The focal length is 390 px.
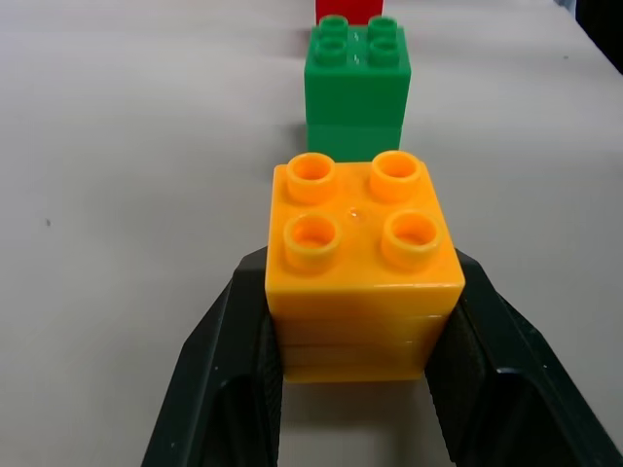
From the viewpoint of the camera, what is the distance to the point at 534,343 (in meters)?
0.061

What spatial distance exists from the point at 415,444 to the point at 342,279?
39mm

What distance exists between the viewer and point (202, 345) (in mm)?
62

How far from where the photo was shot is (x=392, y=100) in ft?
0.376

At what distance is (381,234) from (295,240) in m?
0.015

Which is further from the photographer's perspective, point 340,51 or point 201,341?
point 340,51

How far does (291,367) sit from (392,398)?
0.071ft

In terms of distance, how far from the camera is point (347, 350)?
0.075 metres

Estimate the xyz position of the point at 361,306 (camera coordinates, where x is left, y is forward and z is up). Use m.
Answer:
(-0.008, 0.065, -0.012)

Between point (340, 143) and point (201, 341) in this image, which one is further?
point (340, 143)

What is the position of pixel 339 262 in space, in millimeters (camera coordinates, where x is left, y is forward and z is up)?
(-4, 65, -5)

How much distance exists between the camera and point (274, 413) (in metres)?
0.067

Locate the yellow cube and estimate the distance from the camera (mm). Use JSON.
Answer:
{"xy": [361, 264], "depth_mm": 65}

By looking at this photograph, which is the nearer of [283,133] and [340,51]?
[340,51]

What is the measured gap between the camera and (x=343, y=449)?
0.075 m

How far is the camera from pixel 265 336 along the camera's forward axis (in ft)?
0.203

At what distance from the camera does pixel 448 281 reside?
0.063 m
